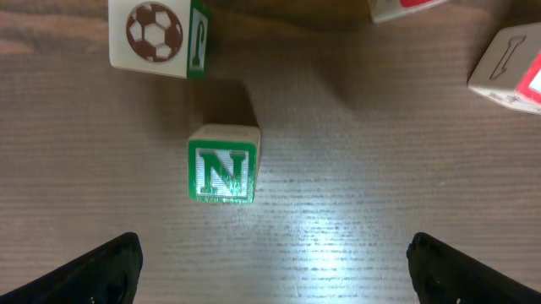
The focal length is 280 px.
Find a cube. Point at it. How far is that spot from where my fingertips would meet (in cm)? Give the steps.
Where the fingertips would meet: pixel (269, 249), depth ≈ 9.5 cm
Cube: pixel (158, 29), depth ≈ 10.2 cm
Forward = object depth − fingertip depth = 10.2 − 9.5 = 0.7 cm
Right of the fingertips ≈ -4.2 cm
Down from the fingertips ≈ -7.9 cm
Distance = √(forward² + right² + down²) = √(0.7² + (-4.2)² + (-7.9)²) = 9.0 cm
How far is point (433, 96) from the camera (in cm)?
13.9
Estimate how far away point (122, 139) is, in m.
0.147
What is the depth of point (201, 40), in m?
0.121
